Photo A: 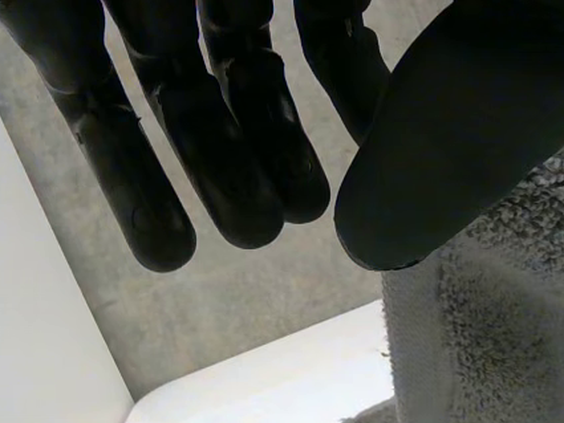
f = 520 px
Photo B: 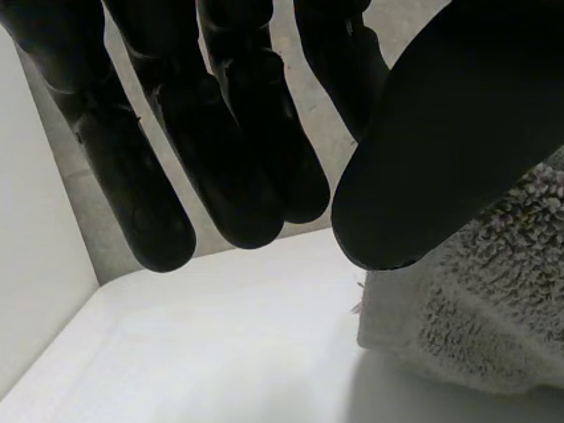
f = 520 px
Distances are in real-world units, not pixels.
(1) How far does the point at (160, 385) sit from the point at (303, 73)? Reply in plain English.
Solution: That's roughly 40.3 centimeters.
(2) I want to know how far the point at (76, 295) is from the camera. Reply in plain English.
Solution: I'd say 58.8 centimeters.
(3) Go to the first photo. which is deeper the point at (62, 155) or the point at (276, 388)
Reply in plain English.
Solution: It's the point at (62, 155).
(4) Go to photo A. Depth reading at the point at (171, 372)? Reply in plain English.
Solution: 72.5 centimeters from the camera.
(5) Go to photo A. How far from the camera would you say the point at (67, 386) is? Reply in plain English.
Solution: Approximately 56.4 centimeters.
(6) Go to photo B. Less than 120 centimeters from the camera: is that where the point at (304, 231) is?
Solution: yep
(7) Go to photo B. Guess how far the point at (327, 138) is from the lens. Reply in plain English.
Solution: I'd estimate 64.8 centimeters.
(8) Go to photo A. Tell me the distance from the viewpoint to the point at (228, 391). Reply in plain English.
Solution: Estimated at 60.9 centimeters.
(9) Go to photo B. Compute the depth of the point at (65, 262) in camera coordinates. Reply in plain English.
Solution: The depth is 59.0 centimeters.
